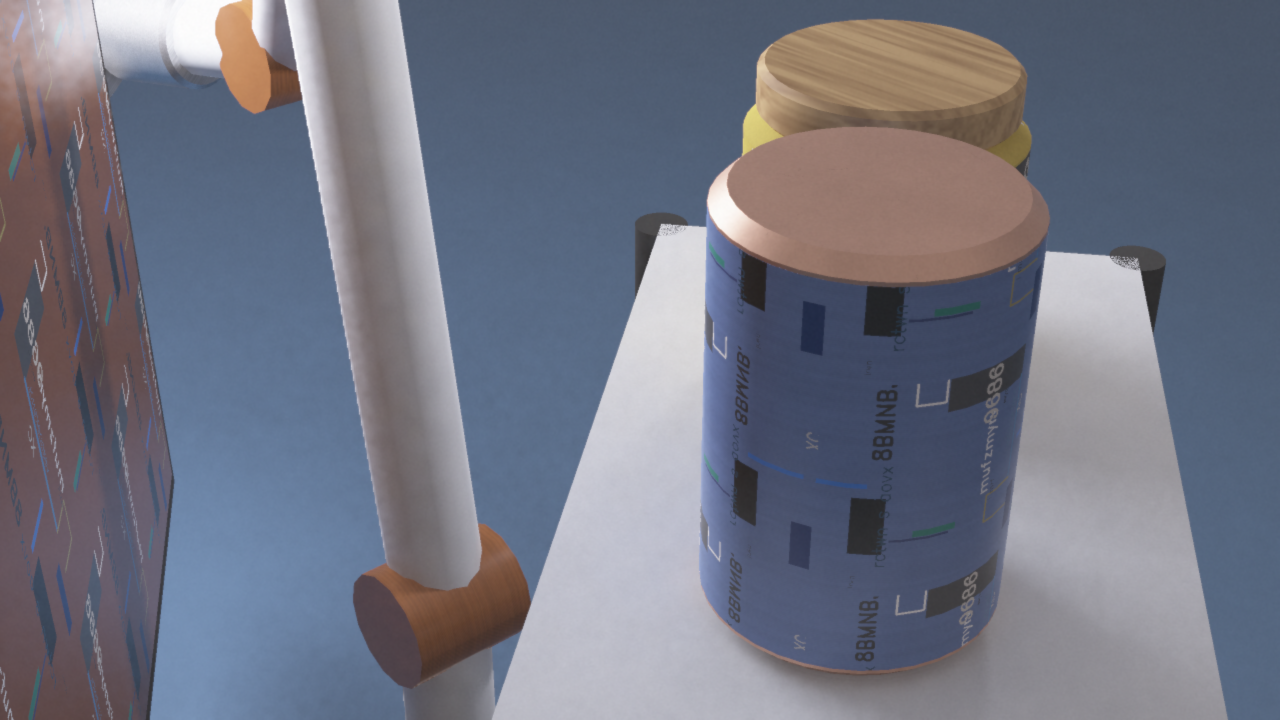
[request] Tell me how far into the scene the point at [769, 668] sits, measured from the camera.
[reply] 400 mm
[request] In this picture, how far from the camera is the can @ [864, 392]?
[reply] 354 mm
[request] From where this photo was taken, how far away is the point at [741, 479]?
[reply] 381 mm
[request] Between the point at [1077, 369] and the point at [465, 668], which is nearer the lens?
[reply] The point at [1077, 369]
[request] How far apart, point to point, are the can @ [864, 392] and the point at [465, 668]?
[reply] 536 mm
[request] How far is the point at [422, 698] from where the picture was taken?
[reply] 861 mm
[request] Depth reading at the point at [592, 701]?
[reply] 390 mm
